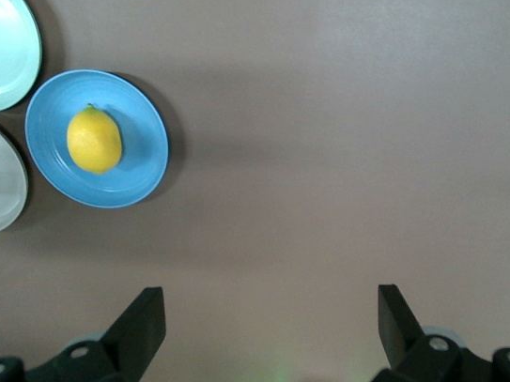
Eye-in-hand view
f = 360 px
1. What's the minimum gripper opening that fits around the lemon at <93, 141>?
Around 7.7 centimeters
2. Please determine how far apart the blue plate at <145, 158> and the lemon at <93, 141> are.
Around 7.6 centimeters
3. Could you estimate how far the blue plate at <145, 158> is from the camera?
Around 51.6 centimeters
